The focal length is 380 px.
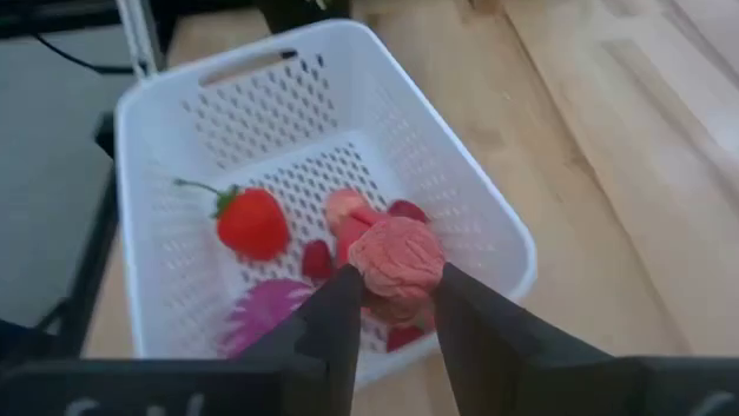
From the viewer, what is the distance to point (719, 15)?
0.35 metres

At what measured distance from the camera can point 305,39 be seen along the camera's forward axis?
23.3 cm

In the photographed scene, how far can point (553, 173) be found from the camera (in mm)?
267

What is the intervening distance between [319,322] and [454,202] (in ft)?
0.45

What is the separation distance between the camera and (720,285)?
0.22 meters

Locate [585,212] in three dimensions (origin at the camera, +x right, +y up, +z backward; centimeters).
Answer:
(13.9, -0.3, -24.8)

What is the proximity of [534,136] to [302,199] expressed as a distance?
0.18 metres

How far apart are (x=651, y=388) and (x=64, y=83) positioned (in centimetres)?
49.9

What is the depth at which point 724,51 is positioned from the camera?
32.2 cm

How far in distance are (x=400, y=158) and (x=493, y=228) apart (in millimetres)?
92

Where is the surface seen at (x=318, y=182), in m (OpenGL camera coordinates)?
(-0.036, 0.018, -0.270)

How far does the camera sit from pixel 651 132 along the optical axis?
0.28 metres

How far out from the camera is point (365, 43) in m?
0.23

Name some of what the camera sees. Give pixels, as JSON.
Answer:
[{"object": "pink bumpy toy fruit", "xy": [395, 261]}]

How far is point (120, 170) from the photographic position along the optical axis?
0.594 feet

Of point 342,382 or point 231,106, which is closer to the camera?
point 342,382

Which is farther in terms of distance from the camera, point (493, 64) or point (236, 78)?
point (493, 64)

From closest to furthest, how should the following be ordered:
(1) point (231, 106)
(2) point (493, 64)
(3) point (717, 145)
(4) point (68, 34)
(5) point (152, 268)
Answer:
1. (5) point (152, 268)
2. (1) point (231, 106)
3. (3) point (717, 145)
4. (2) point (493, 64)
5. (4) point (68, 34)
